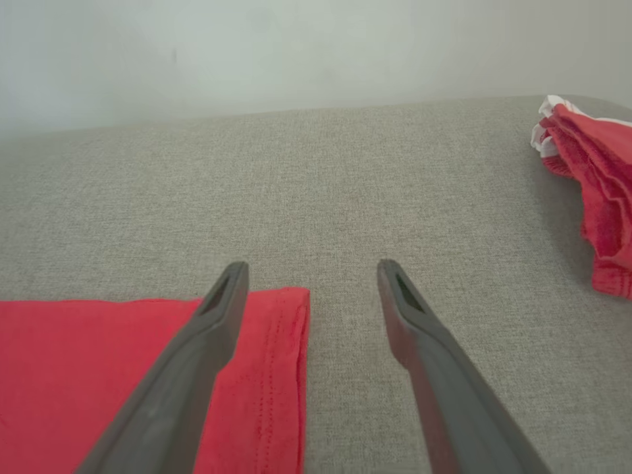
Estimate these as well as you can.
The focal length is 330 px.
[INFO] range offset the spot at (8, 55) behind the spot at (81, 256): 19.7 cm.
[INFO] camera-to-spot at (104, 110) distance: 46.1 cm.
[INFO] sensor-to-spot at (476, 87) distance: 41.9 cm.
